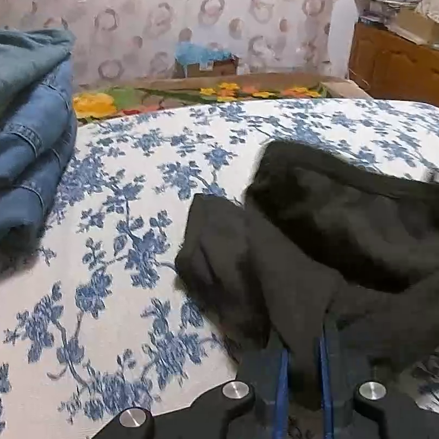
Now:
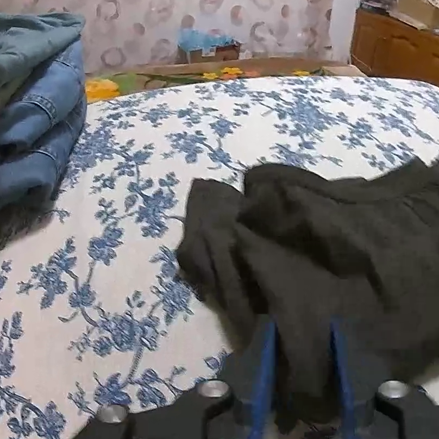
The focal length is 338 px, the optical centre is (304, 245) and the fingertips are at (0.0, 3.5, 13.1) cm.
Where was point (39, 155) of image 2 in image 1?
[22, 190]
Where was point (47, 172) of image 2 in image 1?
[31, 210]
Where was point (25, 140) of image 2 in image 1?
[6, 175]
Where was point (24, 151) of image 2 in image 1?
[6, 187]
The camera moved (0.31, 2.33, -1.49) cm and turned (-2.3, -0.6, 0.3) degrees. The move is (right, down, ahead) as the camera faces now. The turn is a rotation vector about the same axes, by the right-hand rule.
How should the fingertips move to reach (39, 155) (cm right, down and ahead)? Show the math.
Match in image 1: (22, 190)
Lens distortion: too large to triangulate
Depth ≈ 18.5 cm
Right of the camera ≈ -19.5 cm
Down from the camera ≈ -6.7 cm
From the fingertips = (right, down, depth) - fingertips = (-19.5, -6.7, 18.5) - (0.0, 3.5, 13.1) = (-19.5, -10.2, 5.4) cm
Between the fingers? no
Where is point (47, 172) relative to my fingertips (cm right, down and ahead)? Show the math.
Match in image 1: (31, 210)
Lens distortion: too large to triangulate
Depth ≈ 18.9 cm
Right of the camera ≈ -18.7 cm
Down from the camera ≈ -5.3 cm
From the fingertips = (right, down, depth) - fingertips = (-18.7, -5.3, 18.9) - (0.0, 3.5, 13.1) = (-18.7, -8.8, 5.8) cm
Between the fingers? no
